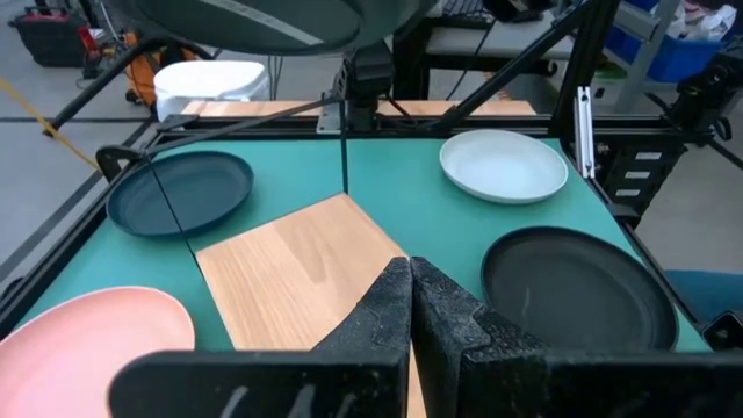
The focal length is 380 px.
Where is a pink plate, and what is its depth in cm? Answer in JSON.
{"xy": [65, 353], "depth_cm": 36.4}
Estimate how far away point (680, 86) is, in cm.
67.4
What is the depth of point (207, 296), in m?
0.425
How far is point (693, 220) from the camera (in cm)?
178.8
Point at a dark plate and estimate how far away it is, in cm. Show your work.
Location: (565, 285)
Opposite edges: (483, 283), (664, 293)
Apparent size = √((664 - 483)² + (293 - 283)²) = 181 px
True size ≈ 19.0 cm
Depth = focal length × true size / apparent size = 380 × 19.0 / 181 = 39.9 cm
